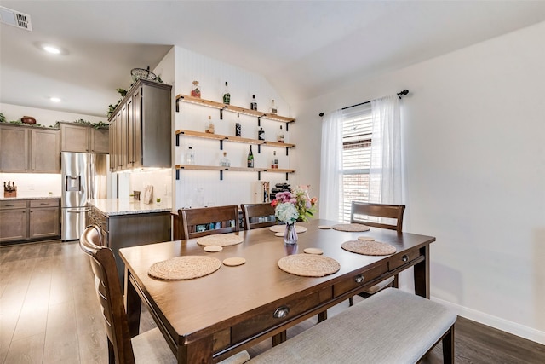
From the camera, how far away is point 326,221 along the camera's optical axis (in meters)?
2.50

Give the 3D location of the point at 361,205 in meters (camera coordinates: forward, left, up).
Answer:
(2.35, -0.84, -0.22)

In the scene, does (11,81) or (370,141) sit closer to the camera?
(370,141)

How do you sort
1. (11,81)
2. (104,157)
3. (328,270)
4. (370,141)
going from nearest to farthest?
1. (328,270)
2. (370,141)
3. (11,81)
4. (104,157)

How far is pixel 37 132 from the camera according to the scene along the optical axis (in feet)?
16.4

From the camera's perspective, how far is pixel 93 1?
7.18 ft

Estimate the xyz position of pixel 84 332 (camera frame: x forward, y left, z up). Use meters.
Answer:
(2.01, 1.52, -1.22)

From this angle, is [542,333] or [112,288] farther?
[542,333]

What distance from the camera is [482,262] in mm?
2215

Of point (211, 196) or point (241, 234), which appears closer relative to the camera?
point (241, 234)

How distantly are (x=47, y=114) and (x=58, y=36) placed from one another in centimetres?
362

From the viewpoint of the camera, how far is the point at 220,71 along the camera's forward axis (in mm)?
3307

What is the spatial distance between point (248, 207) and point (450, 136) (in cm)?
207

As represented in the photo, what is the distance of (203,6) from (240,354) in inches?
105

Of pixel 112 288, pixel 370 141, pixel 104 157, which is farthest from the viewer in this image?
pixel 104 157

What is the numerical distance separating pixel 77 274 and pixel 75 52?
2819 millimetres

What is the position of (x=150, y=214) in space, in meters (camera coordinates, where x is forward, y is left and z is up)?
(2.84, 1.40, -0.37)

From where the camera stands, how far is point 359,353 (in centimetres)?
105

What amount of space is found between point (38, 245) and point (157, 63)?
4.24 meters

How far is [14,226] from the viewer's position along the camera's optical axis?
4617mm

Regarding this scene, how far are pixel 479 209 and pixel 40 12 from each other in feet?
14.6

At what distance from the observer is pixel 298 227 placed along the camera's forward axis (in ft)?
6.89

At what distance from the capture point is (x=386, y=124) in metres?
2.80
